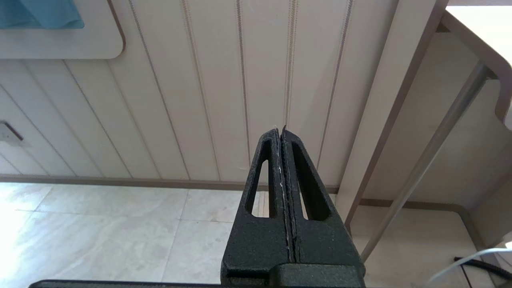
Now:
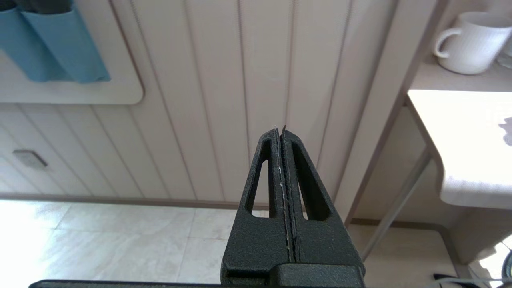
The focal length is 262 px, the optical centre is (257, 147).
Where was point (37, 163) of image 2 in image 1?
[12, 137]
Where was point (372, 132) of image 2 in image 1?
[391, 80]
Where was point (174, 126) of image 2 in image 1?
[161, 88]
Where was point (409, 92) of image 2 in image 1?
[448, 8]
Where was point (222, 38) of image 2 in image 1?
out of view
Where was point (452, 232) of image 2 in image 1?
[472, 213]
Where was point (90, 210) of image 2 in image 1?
[74, 191]
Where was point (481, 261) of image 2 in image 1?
[507, 244]
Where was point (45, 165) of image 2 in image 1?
[21, 140]
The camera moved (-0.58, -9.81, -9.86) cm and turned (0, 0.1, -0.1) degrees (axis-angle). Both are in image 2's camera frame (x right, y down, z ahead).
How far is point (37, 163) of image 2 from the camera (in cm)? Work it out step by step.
In image 1: (12, 137)
Lens distortion: small
Corrected for the turn = (12, 137) rotated by (0, -0.1, 0.1) degrees = (11, 137)
Shift in x = 11 - 37 = -26 px
Pixels from centre = 11 - 257 = -246 px
Depth = (focal length * move right - pixels from centre * move ahead) / shift = (262 * (-0.58) - (-246) * (-9.86)) / (-26) = (-151.96 - 2425.56) / (-26) = -2577.52 / (-26) = 99.1 cm
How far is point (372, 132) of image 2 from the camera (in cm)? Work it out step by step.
In image 1: (391, 80)
Lens distortion: small
Corrected for the turn = (391, 80) rotated by (0, -0.1, 0.1) degrees = (391, 80)
Shift in y = 80 - 132 = -52 px
Pixels from centre = 80 - 147 = -67 px
Depth = (focal length * move down - pixels from centre * move ahead) / shift = (262 * (-9.81) - (-67) * (-9.86)) / (-52) = (-2570.22 - 660.62) / (-52) = -3230.84 / (-52) = 62.1 cm
